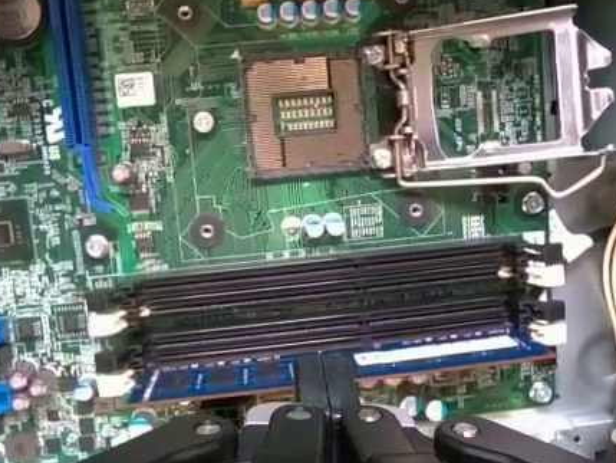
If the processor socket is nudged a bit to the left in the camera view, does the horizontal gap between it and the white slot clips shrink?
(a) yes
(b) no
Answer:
b
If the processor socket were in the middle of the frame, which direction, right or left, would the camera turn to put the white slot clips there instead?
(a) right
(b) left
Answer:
a
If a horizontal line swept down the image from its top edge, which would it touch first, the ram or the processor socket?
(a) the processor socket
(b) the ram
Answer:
a
